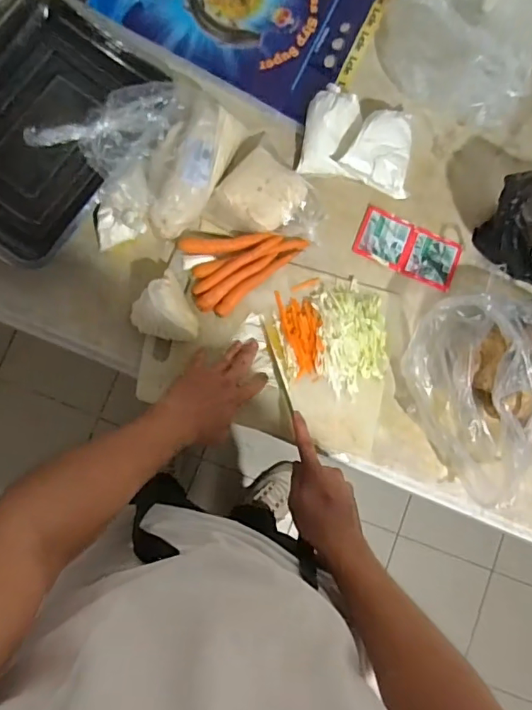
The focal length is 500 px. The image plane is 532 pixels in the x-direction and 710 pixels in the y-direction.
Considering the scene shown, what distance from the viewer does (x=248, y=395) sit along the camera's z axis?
0.645 metres

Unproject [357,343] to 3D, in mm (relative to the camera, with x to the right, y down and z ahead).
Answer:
(125, -16, 692)

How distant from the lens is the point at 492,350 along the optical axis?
66.7cm

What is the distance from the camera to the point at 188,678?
0.251 meters

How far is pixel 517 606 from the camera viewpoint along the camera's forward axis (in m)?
1.404

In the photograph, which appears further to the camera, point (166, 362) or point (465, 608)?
point (465, 608)

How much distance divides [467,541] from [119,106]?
1371 millimetres

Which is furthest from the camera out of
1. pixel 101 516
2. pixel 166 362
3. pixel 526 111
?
pixel 526 111

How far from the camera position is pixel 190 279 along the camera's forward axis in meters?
0.694

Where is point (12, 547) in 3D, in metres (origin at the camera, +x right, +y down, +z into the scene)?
(-0.165, 0.125, 0.326)

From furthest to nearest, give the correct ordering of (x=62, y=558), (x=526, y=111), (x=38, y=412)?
(x=38, y=412), (x=526, y=111), (x=62, y=558)

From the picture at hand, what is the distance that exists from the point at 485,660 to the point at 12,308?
1.496 meters

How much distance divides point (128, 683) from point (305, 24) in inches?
32.70

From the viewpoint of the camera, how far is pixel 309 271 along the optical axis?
71.2 centimetres

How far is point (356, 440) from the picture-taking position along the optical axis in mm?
698

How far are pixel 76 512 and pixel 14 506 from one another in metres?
0.044

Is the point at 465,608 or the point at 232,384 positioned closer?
the point at 232,384

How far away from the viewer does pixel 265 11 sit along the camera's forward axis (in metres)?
0.739

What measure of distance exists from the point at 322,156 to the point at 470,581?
125.7 cm

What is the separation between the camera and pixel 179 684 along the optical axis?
0.801 feet

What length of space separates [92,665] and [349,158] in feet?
2.106

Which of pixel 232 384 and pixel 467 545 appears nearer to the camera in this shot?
pixel 232 384

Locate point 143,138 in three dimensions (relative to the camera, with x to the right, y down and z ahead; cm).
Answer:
(-15.9, -28.0, 64.9)
